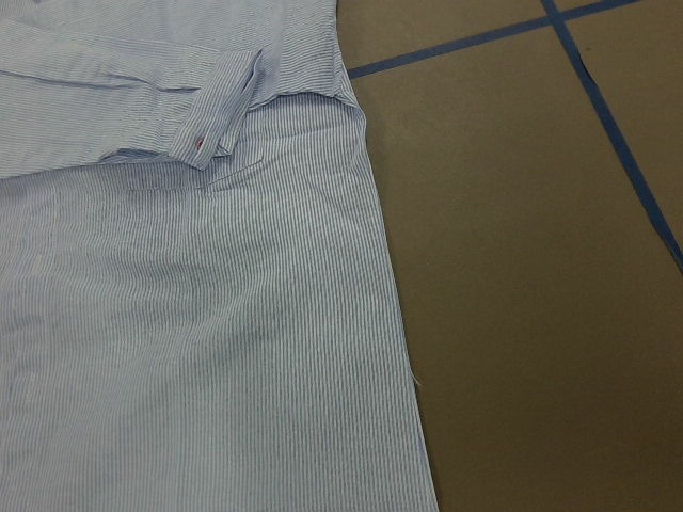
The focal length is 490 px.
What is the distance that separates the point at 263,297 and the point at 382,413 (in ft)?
0.365

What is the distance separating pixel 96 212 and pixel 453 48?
0.315m

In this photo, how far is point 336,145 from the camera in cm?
38.1

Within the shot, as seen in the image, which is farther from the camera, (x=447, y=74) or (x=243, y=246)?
(x=447, y=74)

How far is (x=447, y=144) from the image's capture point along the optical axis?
1.228ft

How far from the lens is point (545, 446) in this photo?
0.974 feet

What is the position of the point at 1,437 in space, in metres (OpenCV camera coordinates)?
(-0.233, 0.125, 0.334)

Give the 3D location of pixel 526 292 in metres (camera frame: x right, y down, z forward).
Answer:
(0.123, 0.026, 0.329)

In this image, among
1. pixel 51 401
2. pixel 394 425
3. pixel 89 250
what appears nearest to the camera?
pixel 394 425

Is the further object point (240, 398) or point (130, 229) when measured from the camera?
point (130, 229)

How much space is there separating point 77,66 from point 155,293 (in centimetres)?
23.9

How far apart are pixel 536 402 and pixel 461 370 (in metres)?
0.048

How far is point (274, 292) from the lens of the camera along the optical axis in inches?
13.49

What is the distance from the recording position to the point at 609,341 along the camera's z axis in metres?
0.313

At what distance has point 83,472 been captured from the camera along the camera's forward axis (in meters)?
0.320

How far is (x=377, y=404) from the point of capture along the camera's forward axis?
315mm

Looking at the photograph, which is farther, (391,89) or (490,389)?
(391,89)

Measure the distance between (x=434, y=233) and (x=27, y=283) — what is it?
12.04 inches

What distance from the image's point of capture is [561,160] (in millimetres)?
359

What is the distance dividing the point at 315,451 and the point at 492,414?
113mm

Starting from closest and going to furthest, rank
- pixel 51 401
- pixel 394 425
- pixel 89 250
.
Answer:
1. pixel 394 425
2. pixel 51 401
3. pixel 89 250

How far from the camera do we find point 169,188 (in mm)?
393

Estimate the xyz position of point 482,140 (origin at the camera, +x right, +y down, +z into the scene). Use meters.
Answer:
(0.106, -0.086, 0.372)
